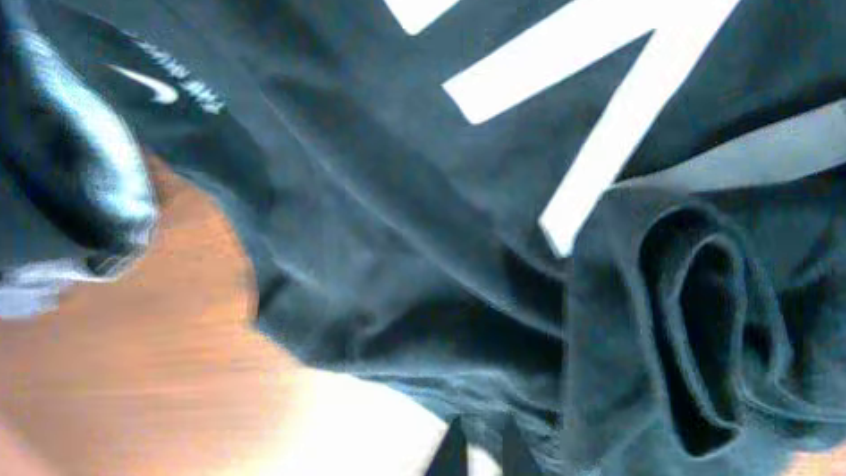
[request] What's the left/right, up/down, in/out move that gets the jaws onto the garment at (378, 68) (meters)? Positive means left and up and forward.
[reply] 0.032, 0.042, 0.104
